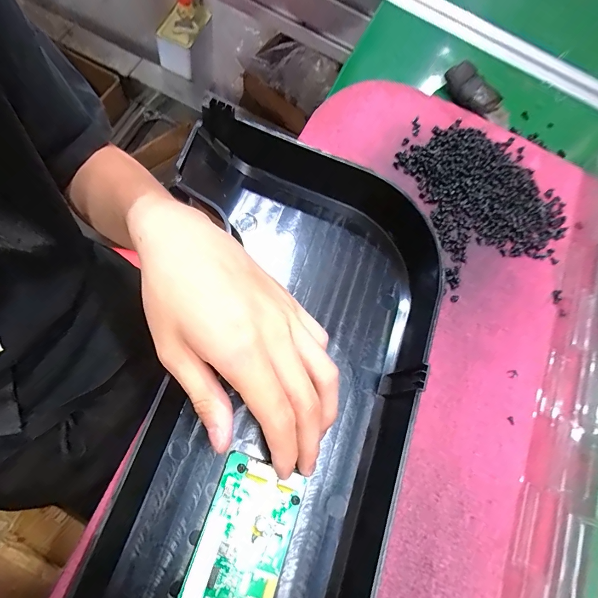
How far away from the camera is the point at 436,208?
29.8 cm

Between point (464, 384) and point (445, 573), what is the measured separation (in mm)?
119

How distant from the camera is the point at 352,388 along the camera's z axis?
9.32 inches

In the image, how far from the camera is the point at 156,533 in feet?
0.616

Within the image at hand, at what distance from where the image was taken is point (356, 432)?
0.745ft

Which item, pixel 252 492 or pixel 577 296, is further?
pixel 577 296

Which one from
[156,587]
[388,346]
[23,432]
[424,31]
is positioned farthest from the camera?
[424,31]

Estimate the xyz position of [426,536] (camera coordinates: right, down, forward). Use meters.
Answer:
(0.080, 0.150, 0.219)

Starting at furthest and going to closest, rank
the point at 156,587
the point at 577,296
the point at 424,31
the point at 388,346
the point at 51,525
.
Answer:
the point at 51,525, the point at 424,31, the point at 577,296, the point at 388,346, the point at 156,587

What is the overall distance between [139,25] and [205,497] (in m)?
1.787

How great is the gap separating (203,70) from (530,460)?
1329 mm

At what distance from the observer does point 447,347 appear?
263 millimetres

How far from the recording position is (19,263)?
300 mm

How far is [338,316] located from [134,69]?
1.185 metres

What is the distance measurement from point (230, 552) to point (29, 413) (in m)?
0.276

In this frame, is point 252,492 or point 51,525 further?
point 51,525

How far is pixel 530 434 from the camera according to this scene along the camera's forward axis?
25.3 centimetres

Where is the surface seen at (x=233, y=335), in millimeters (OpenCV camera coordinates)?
(-31, 18, 164)

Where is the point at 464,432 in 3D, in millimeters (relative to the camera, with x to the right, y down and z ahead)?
(114, 93, 247)

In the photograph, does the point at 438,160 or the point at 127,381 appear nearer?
the point at 438,160

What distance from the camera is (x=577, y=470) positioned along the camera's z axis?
9.23 inches

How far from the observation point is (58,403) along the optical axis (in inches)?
14.06

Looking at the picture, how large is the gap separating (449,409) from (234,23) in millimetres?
1242
